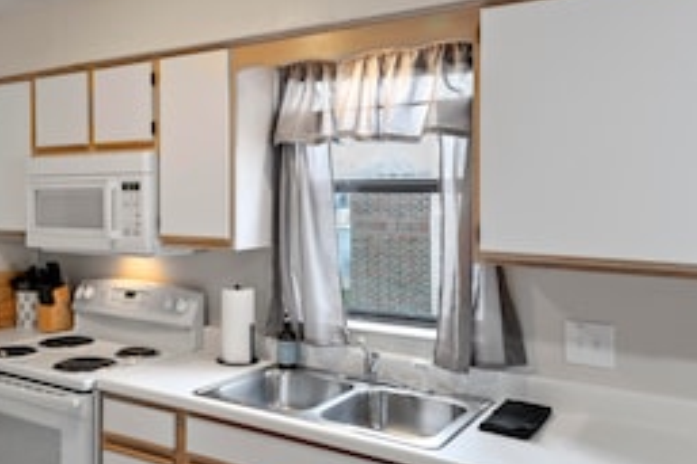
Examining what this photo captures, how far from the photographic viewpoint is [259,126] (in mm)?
2586

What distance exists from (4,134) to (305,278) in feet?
5.38

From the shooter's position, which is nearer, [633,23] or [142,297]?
[633,23]

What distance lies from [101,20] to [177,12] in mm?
418

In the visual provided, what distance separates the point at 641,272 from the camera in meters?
1.87

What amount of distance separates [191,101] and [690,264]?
166 centimetres

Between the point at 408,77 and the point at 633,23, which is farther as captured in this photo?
the point at 408,77

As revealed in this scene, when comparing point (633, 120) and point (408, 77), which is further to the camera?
point (408, 77)

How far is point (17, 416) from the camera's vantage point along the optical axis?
2469mm

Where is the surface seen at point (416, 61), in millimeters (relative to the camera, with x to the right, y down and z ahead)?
(199, -568, 2318)

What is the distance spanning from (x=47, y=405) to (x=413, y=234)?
4.79 ft

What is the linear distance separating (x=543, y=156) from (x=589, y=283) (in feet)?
1.61

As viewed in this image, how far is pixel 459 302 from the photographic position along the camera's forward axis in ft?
7.58

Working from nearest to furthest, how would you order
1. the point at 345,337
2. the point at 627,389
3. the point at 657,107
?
the point at 657,107 → the point at 627,389 → the point at 345,337

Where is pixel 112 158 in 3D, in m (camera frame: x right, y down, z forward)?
(-0.98, -0.30, 2.69)

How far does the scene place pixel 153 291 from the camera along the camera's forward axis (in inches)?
117

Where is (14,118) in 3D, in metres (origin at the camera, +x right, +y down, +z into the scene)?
(-1.56, -0.53, 2.98)

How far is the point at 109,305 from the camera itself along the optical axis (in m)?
3.05

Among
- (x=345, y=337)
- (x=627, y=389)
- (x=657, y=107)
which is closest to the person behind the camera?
(x=657, y=107)

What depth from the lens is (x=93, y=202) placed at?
2741 millimetres

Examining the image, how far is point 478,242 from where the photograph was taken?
6.82 ft

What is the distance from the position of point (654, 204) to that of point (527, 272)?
0.54m

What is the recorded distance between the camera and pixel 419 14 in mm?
2144
